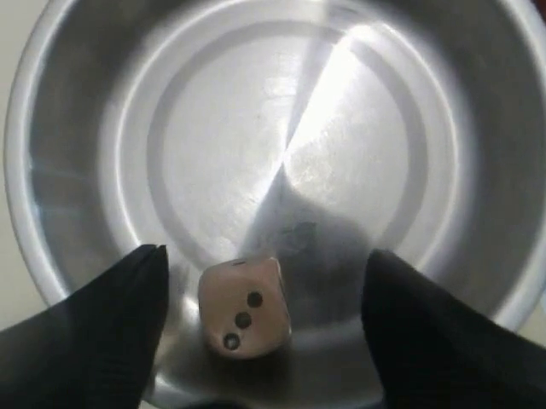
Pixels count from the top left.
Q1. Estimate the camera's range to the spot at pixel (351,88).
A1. approximately 175 millimetres

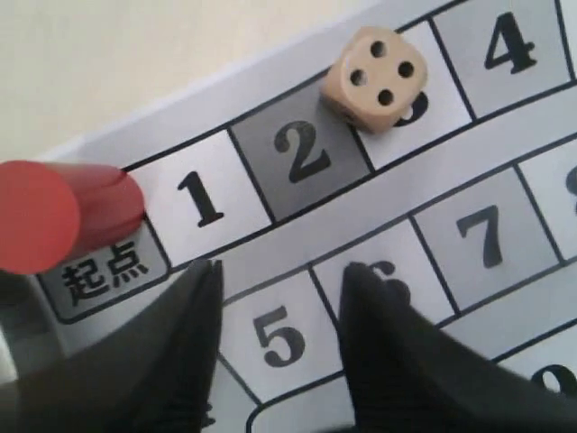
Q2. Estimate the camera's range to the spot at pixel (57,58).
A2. approximately 181 millimetres

